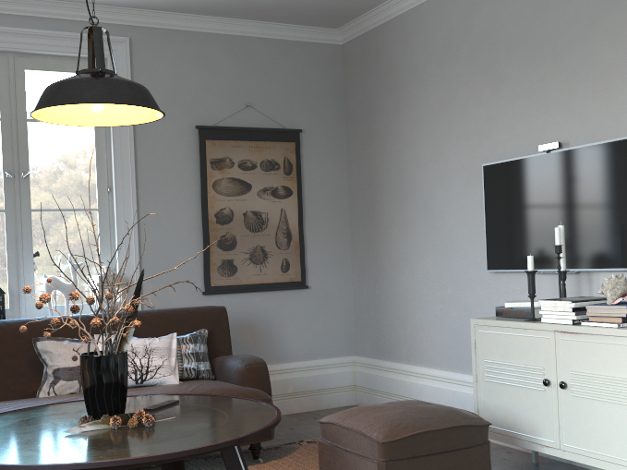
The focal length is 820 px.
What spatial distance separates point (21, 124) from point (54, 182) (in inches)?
15.8

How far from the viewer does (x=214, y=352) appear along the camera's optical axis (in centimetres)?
485

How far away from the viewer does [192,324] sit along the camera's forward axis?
482 centimetres

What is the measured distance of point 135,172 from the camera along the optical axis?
5338mm

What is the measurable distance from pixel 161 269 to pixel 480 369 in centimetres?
236

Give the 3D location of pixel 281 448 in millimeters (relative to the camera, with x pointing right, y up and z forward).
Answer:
(-184, -1216, 4628)

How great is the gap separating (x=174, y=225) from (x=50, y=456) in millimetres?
2948

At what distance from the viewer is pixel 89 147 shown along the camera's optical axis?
5253mm

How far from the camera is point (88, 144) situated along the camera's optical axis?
5253 mm

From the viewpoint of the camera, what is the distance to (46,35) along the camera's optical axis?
5091mm

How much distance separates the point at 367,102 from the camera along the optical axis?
19.0 feet

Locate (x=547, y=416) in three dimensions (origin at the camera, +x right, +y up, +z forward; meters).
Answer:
(1.01, -0.79, 3.53)

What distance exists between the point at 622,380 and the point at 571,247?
1019 mm

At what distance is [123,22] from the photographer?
534 centimetres

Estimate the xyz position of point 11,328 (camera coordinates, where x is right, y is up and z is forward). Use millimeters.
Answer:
(-1620, -501, 4378)

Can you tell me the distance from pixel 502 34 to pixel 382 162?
1384mm

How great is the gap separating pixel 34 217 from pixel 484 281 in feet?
9.06

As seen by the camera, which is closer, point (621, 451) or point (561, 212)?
point (621, 451)

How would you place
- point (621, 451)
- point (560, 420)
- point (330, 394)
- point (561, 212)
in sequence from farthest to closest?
point (330, 394)
point (561, 212)
point (560, 420)
point (621, 451)

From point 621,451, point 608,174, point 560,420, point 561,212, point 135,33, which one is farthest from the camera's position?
point 135,33

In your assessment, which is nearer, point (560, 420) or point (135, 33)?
point (560, 420)

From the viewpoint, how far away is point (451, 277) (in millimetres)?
4974
